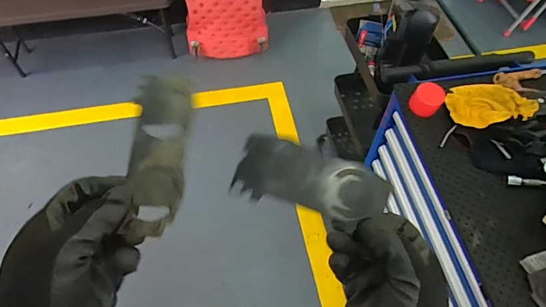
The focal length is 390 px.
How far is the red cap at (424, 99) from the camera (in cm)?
91.0
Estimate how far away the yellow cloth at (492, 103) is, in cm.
88.9
